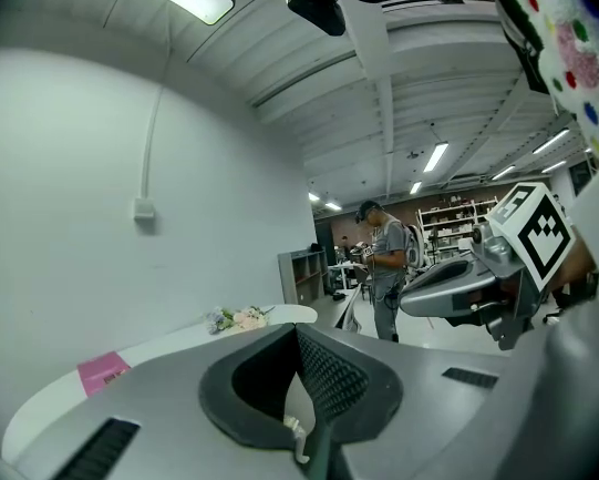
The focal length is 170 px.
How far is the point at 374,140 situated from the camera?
2.328m

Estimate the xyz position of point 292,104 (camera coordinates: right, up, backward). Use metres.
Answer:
(-0.055, 1.257, -1.303)

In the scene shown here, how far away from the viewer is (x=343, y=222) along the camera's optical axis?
4962 millimetres

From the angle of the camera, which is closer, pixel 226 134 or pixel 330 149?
pixel 226 134

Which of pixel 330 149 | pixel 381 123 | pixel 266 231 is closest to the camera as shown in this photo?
pixel 266 231

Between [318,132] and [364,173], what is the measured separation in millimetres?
1961

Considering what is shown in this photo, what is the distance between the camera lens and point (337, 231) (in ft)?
16.599

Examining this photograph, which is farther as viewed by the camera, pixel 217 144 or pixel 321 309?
pixel 321 309

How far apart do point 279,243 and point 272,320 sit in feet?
2.796

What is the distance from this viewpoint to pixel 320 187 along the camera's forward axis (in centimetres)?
421.7

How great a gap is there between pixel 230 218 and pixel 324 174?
115.86 inches

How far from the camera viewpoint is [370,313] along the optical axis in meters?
2.788

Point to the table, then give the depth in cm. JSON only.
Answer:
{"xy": [164, 349], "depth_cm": 44.1}

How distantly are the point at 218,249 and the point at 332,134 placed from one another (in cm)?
223.9

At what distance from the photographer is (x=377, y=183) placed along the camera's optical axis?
425.8 centimetres

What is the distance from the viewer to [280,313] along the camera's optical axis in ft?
2.539

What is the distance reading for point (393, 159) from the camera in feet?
9.861

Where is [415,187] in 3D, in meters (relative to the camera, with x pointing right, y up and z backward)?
(3.362, 1.516, -4.170)
